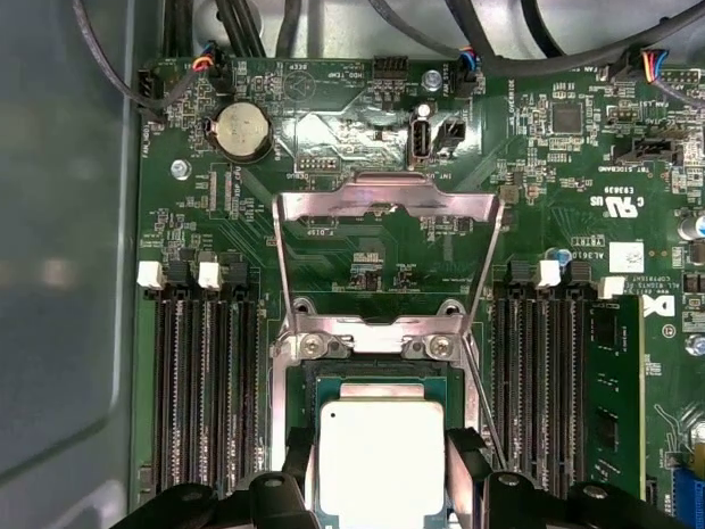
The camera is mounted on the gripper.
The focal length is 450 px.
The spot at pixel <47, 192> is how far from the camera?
Along the camera's viewing axis, the spot at pixel <47, 192> is 12 centimeters out.
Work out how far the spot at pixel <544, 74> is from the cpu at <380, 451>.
The distance separating the spot at pixel <544, 74> and the cpu at <380, 451> is roughly 15 centimeters.
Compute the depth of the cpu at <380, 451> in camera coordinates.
Relative to the camera, the cpu at <380, 451> sits at a depth of 14 centimeters.
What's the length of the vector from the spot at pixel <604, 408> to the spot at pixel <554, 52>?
distance from the spot at pixel <604, 408> to the spot at pixel <554, 52> is roughly 13 centimeters
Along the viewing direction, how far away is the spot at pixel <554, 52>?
The z-distance from the camera to the spot at pixel <554, 52> is 18 centimeters.
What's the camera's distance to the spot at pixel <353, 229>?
Seen from the camera, the spot at pixel <353, 229> lies at a depth of 17 centimeters.
